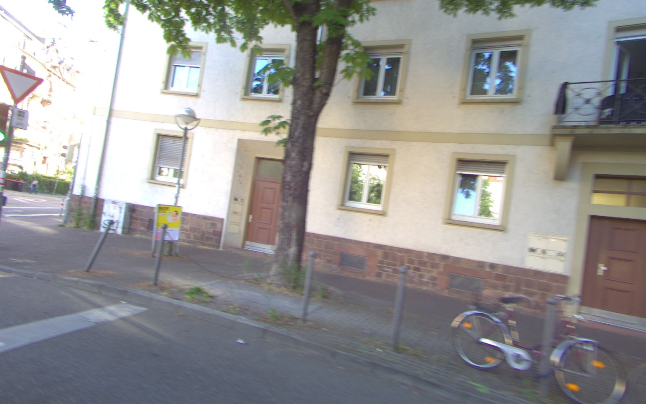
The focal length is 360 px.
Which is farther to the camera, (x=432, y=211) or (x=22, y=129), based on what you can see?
(x=22, y=129)

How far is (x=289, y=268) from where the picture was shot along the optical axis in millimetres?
6933

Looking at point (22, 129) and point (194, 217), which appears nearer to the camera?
point (194, 217)

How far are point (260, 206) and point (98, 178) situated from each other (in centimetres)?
573

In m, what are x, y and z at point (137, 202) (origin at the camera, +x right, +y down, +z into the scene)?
(-6.31, 0.01, 12.53)

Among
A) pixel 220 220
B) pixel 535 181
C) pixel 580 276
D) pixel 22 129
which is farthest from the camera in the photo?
pixel 22 129

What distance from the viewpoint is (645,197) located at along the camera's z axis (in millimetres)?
7425

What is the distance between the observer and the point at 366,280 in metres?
9.59

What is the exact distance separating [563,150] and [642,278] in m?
3.05

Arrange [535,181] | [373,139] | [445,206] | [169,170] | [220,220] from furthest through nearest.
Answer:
[169,170], [220,220], [373,139], [445,206], [535,181]

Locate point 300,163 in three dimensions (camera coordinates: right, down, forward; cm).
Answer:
(-42, -71, 697)

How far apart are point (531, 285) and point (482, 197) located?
2.31 m

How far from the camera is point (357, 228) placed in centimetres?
1016

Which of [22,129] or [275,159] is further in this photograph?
[22,129]

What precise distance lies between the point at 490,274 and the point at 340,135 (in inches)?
215

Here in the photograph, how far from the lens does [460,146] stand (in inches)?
364

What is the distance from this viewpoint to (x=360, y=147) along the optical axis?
10.4 metres

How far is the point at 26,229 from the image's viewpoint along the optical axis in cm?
1123

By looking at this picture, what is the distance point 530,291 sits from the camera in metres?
8.03

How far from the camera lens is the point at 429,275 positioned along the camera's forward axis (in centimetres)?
914

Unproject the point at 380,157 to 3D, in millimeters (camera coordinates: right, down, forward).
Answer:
(1630, -1221, 10296)

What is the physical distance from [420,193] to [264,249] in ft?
17.8

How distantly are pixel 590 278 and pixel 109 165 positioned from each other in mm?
14563
